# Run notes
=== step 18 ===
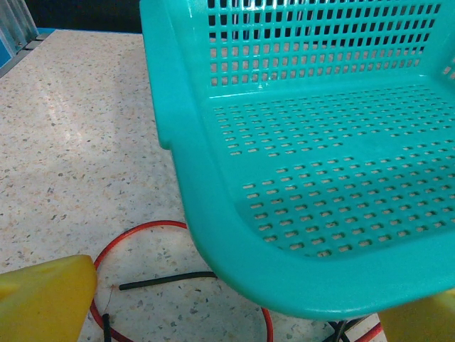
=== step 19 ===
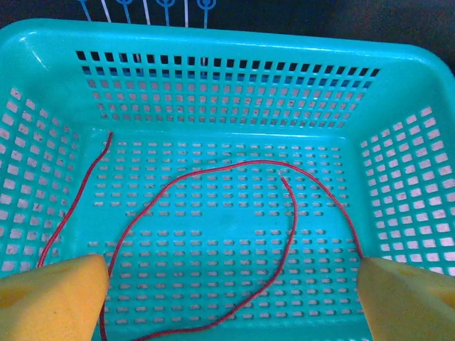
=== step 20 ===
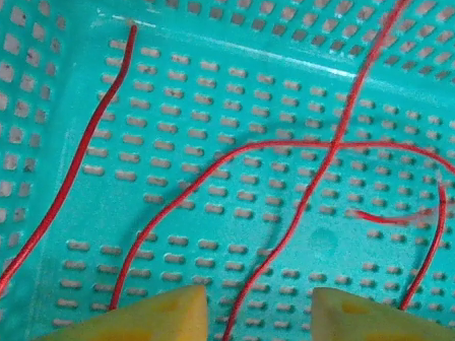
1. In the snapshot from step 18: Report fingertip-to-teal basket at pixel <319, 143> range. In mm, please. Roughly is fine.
182
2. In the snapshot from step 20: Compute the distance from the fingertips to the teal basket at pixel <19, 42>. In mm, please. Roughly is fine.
129
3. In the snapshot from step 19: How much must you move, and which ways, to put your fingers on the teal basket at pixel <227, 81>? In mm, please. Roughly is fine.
4 to the left; 32 up; 181 forward
